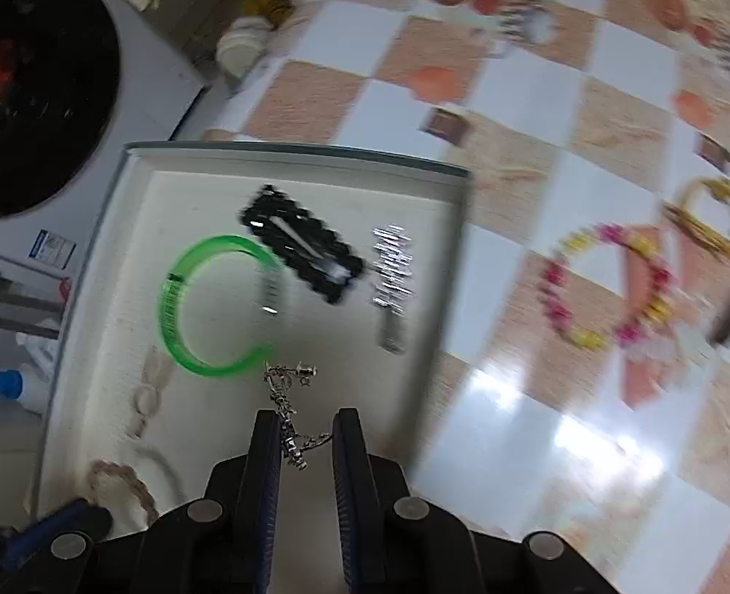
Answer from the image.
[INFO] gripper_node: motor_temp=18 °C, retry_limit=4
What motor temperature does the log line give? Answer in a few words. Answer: 18 °C
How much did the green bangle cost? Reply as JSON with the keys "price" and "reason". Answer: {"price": null, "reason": "The photo can't show what the bangle cost."}
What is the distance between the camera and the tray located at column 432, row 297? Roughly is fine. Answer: The depth is 216 mm.
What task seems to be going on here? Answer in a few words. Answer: Sorting jewellery and hair accessories
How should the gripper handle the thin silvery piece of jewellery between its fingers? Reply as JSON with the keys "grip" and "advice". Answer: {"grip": "gentle", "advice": "Close the fingers slowly and lift carefully so the thin parts don't bend or snag."}
